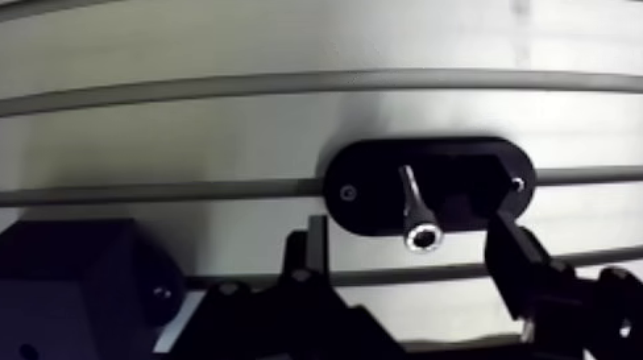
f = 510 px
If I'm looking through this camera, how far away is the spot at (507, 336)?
27.0 centimeters.
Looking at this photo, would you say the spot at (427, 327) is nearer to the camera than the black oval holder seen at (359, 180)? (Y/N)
N.
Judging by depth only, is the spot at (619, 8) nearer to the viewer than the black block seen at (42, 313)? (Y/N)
N.
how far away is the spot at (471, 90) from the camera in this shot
23.1 centimeters.
